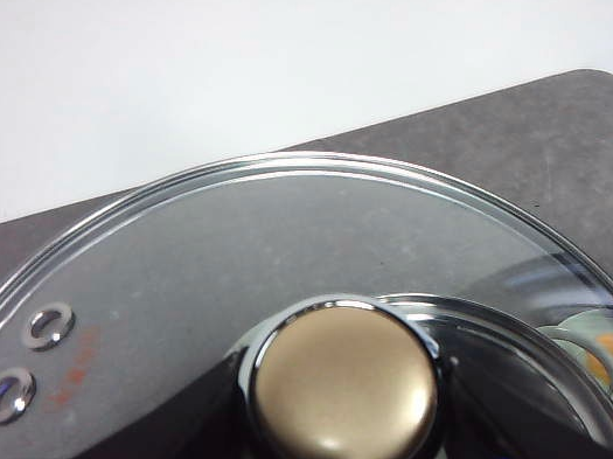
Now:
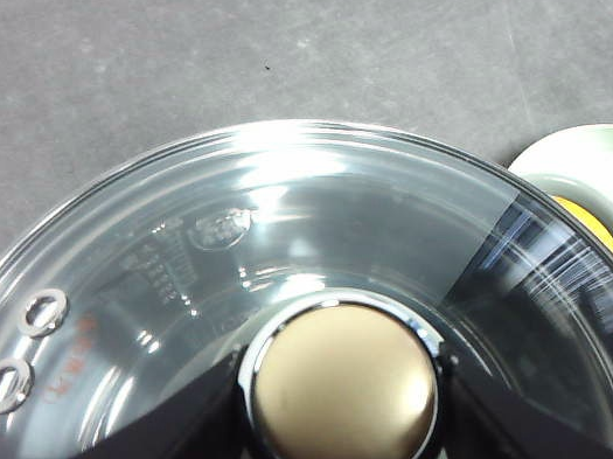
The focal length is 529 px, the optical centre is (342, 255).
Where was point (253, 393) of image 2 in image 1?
moved
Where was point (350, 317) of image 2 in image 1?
moved
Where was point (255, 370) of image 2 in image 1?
moved
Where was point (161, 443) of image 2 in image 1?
on the gripper
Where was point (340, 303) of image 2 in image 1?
moved
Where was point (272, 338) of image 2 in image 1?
moved
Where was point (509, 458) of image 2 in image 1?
on the gripper
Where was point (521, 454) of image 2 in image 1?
on the gripper
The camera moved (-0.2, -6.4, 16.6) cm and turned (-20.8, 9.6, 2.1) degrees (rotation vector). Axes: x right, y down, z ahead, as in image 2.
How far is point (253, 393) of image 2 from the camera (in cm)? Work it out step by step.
Same point in image 1: it moved, so can't triangulate
Estimated depth ~ 10.8 cm
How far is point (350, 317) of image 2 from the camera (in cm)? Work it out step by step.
Same point in image 1: it moved, so can't triangulate
Estimated depth ~ 11.3 cm
